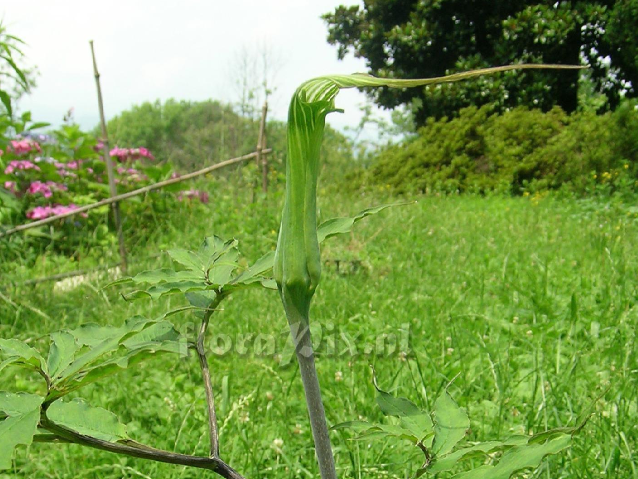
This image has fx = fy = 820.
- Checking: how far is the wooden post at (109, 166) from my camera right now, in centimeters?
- 271.6 centimeters
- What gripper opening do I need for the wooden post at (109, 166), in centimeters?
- 2.5 centimeters
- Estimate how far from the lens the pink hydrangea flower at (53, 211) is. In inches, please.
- 112.8 inches
